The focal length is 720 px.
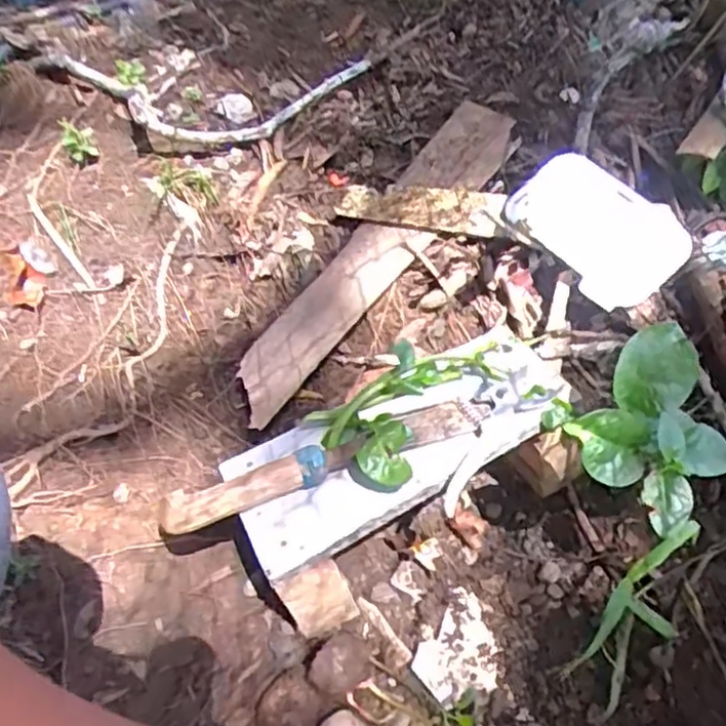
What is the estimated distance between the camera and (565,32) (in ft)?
3.531

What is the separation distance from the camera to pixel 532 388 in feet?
1.948

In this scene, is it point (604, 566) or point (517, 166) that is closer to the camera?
point (604, 566)

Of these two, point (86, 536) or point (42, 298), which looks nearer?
point (86, 536)

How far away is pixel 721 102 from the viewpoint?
2.626ft

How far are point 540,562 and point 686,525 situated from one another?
151mm

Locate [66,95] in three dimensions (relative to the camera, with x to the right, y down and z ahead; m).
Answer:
(-0.411, -0.370, 1.002)

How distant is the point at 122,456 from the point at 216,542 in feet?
0.464

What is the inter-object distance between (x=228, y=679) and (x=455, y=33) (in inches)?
38.06

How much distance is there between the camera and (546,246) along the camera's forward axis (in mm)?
816

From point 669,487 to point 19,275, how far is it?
26.46 inches

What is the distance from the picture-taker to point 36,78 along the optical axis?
1028mm

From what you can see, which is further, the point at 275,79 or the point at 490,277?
the point at 275,79

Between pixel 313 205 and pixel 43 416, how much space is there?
0.386 meters

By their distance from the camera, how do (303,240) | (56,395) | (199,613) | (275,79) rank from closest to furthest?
(199,613), (56,395), (303,240), (275,79)

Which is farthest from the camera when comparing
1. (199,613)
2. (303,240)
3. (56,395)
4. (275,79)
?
(275,79)

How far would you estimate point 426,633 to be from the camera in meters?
0.579

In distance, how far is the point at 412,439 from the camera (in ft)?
1.889

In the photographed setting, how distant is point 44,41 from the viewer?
3.351ft

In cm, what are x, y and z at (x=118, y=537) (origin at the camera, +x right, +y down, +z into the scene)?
(-22.0, 15.7, 65.0)

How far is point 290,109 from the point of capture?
0.952 metres

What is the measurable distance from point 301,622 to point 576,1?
99.7cm

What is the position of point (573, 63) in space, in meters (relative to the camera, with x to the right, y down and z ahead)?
(0.300, -0.426, 1.029)
